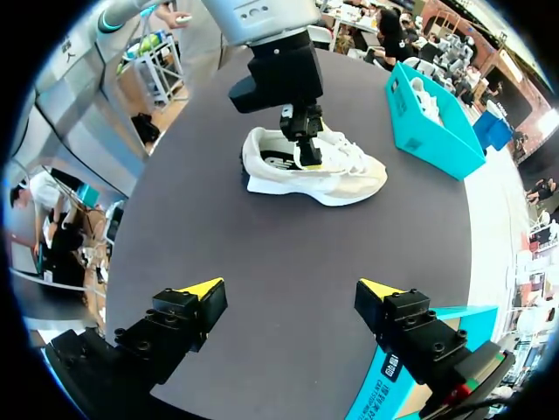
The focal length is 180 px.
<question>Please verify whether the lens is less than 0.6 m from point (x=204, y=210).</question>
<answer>yes</answer>
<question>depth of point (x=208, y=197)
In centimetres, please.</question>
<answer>Around 34.8 cm.</answer>
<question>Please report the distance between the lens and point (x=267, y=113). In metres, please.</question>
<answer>The depth is 0.430 m.</answer>
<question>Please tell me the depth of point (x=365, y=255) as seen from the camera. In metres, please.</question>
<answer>Point (x=365, y=255) sits about 0.334 m away.</answer>
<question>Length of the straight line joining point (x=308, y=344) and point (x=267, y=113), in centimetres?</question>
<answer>~53.5 cm</answer>
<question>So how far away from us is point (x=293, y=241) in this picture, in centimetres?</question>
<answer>The depth is 33.3 cm.</answer>
